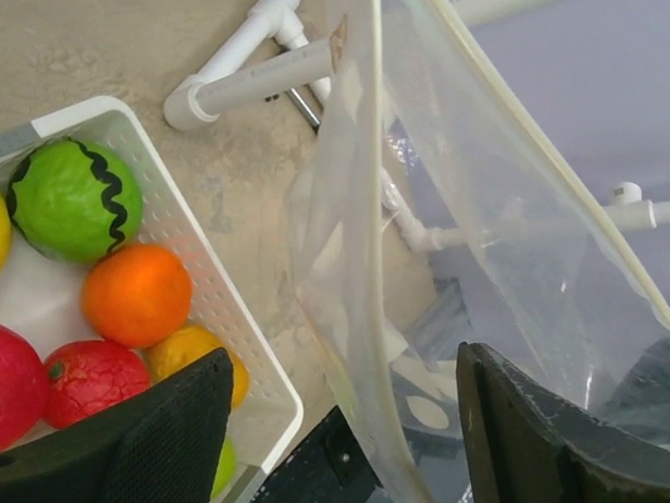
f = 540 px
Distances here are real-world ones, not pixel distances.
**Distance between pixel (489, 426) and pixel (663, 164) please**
68.5 centimetres

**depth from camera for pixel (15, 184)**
34.7 centimetres

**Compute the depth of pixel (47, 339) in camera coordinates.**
39.7 centimetres

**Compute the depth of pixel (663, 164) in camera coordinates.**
64.7 centimetres

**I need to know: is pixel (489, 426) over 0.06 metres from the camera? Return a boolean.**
true

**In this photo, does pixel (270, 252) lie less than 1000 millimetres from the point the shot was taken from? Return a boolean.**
true

